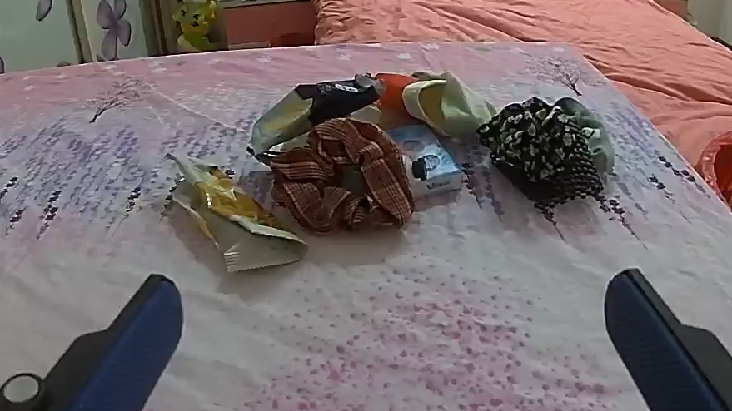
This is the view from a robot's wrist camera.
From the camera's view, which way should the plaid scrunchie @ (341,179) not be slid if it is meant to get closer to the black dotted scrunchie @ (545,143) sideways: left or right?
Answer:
left
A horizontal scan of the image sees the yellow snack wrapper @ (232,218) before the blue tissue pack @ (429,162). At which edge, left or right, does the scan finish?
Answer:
right
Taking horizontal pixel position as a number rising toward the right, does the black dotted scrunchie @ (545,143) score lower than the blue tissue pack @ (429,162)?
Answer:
no
